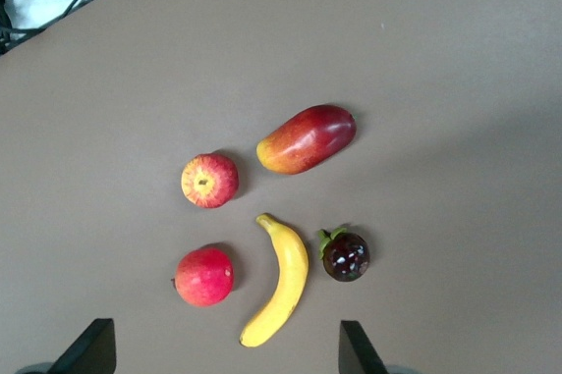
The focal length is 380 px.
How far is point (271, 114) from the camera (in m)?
0.494
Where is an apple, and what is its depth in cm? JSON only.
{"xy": [209, 180], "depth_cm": 46.3}
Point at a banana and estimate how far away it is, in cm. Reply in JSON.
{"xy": [282, 281], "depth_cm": 49.7}
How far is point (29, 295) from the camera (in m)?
0.638
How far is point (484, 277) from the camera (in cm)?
47.5
